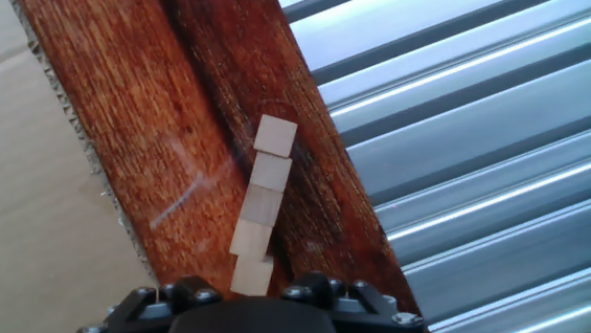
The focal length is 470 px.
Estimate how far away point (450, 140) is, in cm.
27.6
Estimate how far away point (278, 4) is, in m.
0.273
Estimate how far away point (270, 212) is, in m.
0.258
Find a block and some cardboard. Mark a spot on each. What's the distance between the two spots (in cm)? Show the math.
Block: at (275, 133), depth ~ 25.5 cm
Cardboard: at (31, 264), depth ~ 27.1 cm
Offset across the image ~ 15.7 cm
Depth offset = 27.1 - 25.5 = 1.6 cm
Straight-line distance = sqrt(offset across the image**2 + depth offset**2) = sqrt(15.7**2 + 1.6**2) = 15.8 cm
